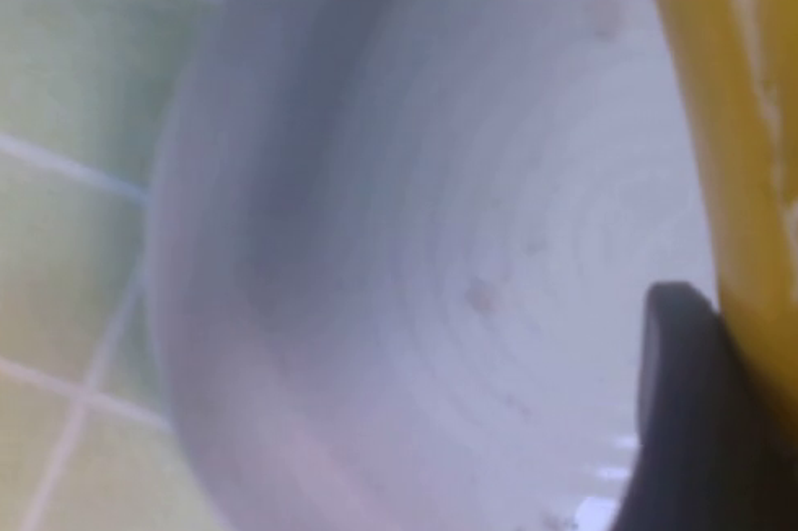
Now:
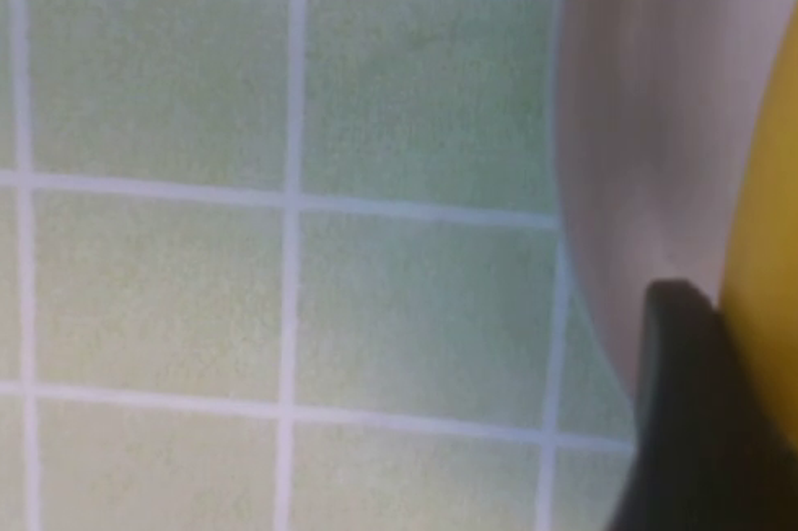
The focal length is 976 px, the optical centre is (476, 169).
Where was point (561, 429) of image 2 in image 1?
[91, 397]
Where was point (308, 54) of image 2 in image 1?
out of view
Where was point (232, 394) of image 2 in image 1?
out of view
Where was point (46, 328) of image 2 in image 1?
out of view
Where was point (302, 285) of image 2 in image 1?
out of view
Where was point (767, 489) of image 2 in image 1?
on the gripper
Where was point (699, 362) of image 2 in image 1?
on the gripper
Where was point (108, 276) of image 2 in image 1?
out of view
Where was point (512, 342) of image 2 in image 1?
[68, 305]
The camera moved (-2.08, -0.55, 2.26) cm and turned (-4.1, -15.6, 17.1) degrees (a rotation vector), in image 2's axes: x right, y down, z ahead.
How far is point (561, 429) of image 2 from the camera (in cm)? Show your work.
In image 1: (91, 397)
Lens distortion: small
Without the rotation = (91, 397) rotated by (4.1, 15.6, -17.1) degrees = (441, 372)
Shift in x = 441 - 561 = -120 px
Pixels from centre = 441 - 476 = -35 px
Depth = (focal length · move right - pixels from centre · move ahead) / shift = (976 · (-2.08) - (-35) · 2.26) / (-120) = (-2030.08 - (-79.1)) / (-120) = -1950.98 / (-120) = 16.3 cm
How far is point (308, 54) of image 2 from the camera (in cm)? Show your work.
In image 1: out of view, so can't triangulate
Depth ≈ 16.0 cm
